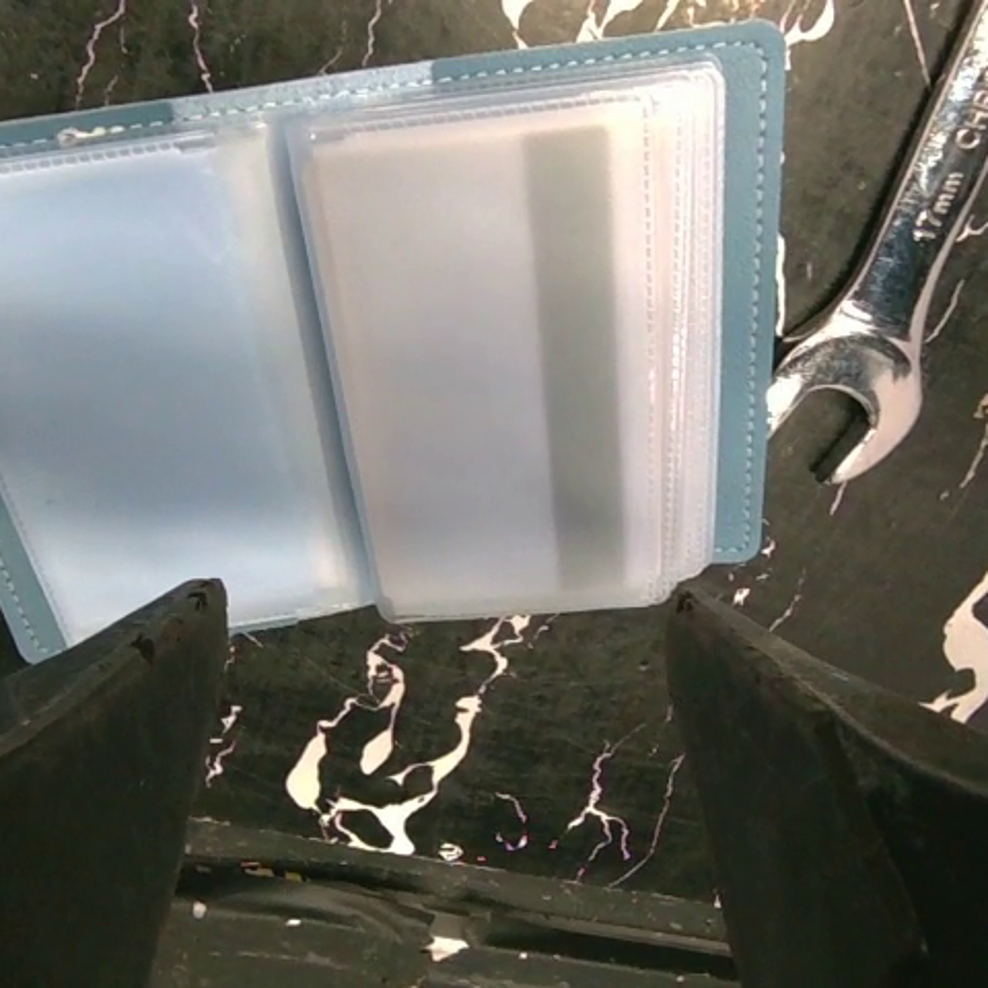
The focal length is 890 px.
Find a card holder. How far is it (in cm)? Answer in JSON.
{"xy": [328, 338], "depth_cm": 15.3}
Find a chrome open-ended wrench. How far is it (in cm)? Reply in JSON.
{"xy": [855, 355], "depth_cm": 17.3}
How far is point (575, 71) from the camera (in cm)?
14.0
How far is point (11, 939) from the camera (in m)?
0.079
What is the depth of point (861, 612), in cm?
21.2
